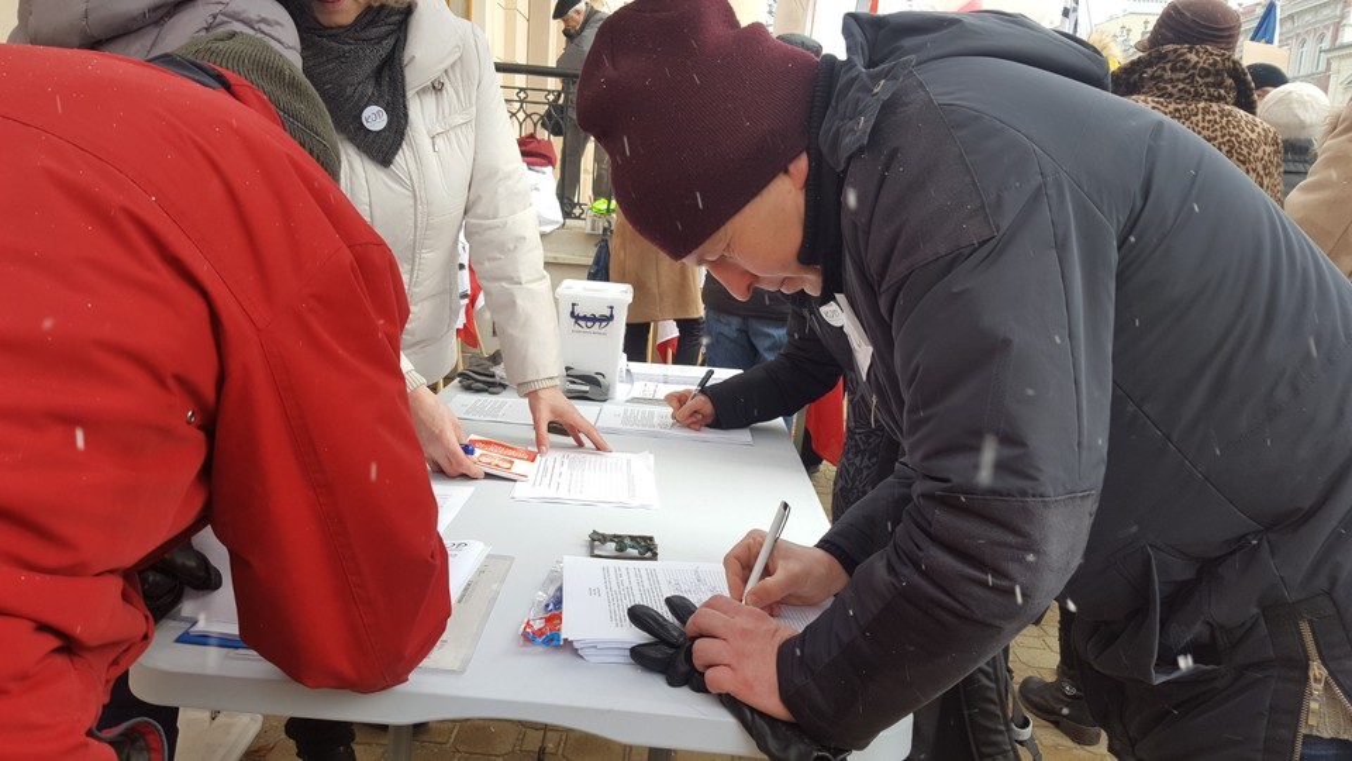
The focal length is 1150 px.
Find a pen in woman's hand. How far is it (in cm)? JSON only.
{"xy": [766, 547], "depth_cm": 148.6}
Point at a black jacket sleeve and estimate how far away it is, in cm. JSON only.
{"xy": [778, 379], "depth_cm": 225.3}
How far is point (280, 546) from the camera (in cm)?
114.2
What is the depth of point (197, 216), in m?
1.011
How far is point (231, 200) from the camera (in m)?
1.038
